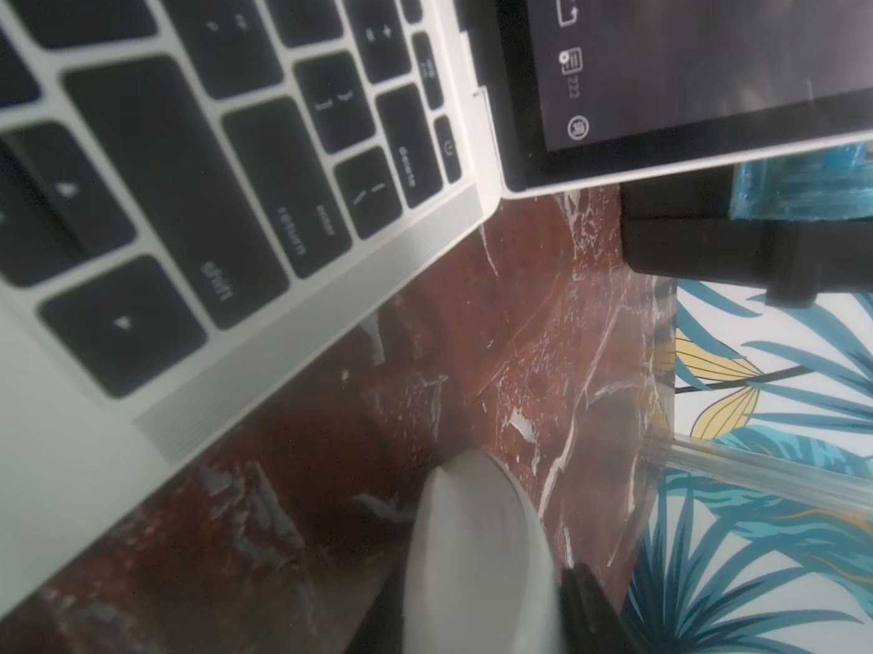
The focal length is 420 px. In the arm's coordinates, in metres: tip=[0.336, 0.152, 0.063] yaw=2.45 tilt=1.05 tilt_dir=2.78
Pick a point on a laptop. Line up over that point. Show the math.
Laptop: at (193, 159)
Where the gripper would land: (344, 515)
Error right in the picture ≈ -0.035 m
Error up in the picture ≈ 0.083 m
Picture right, in the arm's axes = (cos(yaw), sin(yaw)) = (cos(2.45), sin(2.45)) = (-0.770, 0.638)
Picture up, in the arm's axes = (-sin(yaw), cos(yaw)) = (-0.638, -0.770)
Move = error right · picture right + error up · picture up = -0.035 · (-0.770, 0.638) + 0.083 · (-0.638, -0.770) = (-0.026, -0.086) m
Target = tip + move = (0.336, 0.152) + (-0.026, -0.086) = (0.310, 0.066) m
Length of the move = √((-0.026)² + (-0.086)²) = 0.090 m
Lined up already (within 0.02 m)? 0.090 ≥ 0.02, so no
